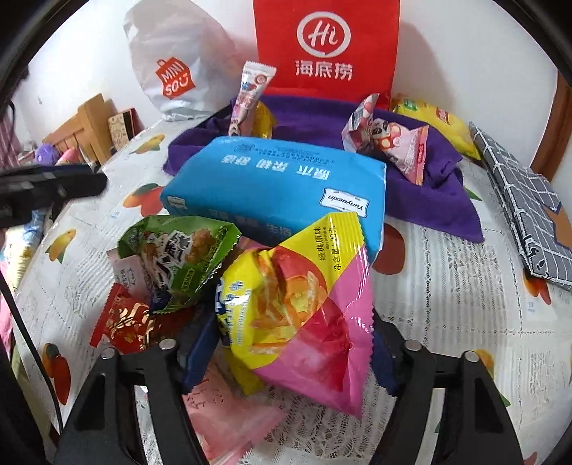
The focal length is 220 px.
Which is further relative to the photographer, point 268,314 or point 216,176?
point 216,176

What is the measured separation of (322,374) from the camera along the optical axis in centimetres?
8.1

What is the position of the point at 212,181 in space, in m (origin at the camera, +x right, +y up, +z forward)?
(-0.052, 0.042, 0.138)

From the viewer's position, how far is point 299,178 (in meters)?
0.133

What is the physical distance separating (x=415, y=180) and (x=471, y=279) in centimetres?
12.2

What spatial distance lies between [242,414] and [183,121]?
0.490 meters

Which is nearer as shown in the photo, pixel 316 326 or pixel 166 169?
pixel 316 326

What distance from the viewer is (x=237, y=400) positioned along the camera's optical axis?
0.310 ft

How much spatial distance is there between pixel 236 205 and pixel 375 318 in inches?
3.83

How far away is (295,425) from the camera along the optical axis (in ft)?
0.312

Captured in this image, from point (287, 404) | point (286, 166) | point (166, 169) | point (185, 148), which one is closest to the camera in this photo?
point (287, 404)

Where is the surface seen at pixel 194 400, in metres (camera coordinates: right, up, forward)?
(-0.047, -0.077, 0.080)

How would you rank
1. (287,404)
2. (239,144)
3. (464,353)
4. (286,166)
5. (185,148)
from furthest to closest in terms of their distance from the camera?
(185,148) → (239,144) → (286,166) → (287,404) → (464,353)

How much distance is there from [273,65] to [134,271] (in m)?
0.368

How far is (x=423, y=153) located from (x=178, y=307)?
26.9 cm

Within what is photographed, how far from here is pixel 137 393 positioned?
9.9 centimetres

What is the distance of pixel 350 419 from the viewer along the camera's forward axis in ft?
0.315

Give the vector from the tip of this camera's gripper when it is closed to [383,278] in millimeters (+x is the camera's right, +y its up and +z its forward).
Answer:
(70, 10, 27)

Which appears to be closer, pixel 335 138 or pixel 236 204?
pixel 236 204

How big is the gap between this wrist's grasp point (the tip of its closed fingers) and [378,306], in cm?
6.3

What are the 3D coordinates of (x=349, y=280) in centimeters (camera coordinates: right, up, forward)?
(2.6, -1.7, 9.6)

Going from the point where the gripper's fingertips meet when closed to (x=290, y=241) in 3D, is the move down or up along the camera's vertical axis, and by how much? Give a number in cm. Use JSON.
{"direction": "up", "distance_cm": 3.7}

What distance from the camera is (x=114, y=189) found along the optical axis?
0.245 metres

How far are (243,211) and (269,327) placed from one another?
69 millimetres

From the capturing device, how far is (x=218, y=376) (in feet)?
0.343

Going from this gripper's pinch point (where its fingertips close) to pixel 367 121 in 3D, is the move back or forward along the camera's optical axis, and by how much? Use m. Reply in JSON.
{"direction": "forward", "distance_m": 0.054}

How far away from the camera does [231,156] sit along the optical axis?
0.150m
